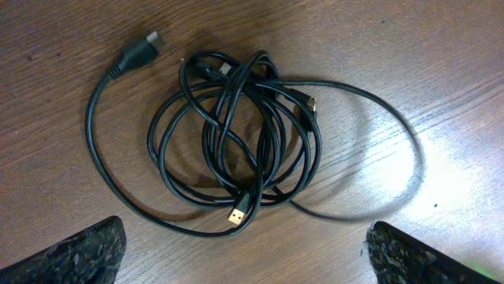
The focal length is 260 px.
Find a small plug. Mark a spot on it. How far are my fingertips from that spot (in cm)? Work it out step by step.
Where the fingertips would meet: pixel (250, 232), depth ≈ 9.5 cm
Small plug: pixel (140, 51), depth ≈ 21.0 cm
Ahead = object depth - fingertip depth = 21.0 - 9.5 = 11.5 cm
Right of the fingertips ≈ -9.2 cm
Down from the fingertips ≈ -10.8 cm
Total distance = √(ahead² + right² + down²) = √(11.5² + (-9.2)² + (-10.8)²) = 18.3 cm
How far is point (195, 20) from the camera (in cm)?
21.7
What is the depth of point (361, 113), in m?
0.266
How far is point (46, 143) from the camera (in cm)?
21.8
